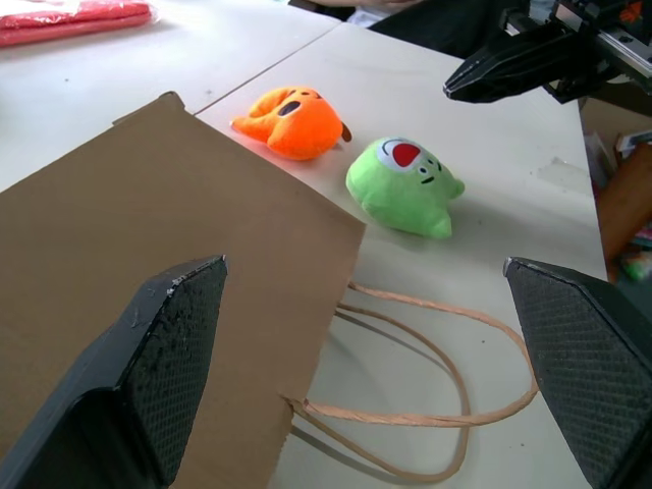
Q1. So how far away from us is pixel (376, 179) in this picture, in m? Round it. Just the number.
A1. 0.30

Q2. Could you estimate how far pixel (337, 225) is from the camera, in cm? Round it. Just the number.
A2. 27

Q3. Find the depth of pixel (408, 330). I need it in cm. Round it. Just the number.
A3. 24

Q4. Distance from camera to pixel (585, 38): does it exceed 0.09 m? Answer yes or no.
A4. Yes

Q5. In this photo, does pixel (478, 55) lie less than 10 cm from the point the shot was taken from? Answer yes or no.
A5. No

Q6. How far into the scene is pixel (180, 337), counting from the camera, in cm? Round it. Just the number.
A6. 7

